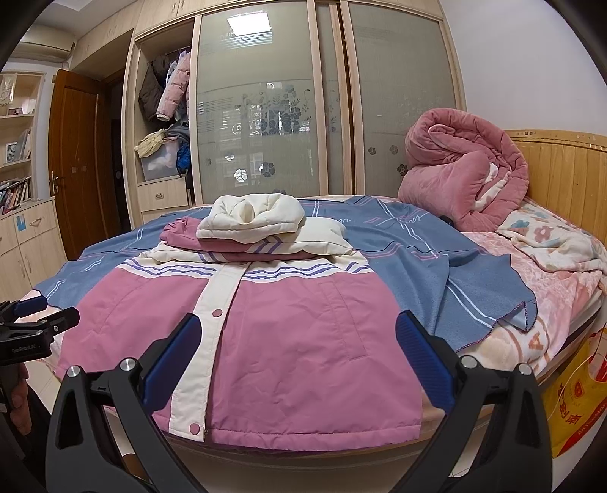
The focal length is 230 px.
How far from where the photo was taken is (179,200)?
1395 millimetres

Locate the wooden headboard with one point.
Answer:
(562,171)

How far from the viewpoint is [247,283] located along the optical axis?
1.208ft

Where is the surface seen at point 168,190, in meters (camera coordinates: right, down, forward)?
(-0.893, -0.389, 1.371)

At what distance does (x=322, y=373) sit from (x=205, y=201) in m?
1.361

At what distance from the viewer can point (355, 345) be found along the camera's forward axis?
24.6 cm

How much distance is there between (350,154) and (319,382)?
4.294 feet

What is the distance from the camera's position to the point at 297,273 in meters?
0.386

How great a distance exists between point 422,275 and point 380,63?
4.614 feet

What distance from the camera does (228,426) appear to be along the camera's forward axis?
191 millimetres

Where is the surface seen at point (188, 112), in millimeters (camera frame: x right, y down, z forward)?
(-702, -846, 1162)

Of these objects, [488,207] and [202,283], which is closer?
[202,283]

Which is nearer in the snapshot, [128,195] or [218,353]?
[218,353]

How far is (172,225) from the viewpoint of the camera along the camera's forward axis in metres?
0.499

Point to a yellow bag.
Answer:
[577,394]

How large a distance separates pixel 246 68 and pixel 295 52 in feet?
1.014

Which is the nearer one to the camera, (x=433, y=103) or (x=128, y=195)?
(x=433, y=103)

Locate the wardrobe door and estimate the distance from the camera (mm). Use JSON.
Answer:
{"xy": [258, 114], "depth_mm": 1182}

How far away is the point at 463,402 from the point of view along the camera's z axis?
43mm

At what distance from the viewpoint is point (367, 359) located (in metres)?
0.230
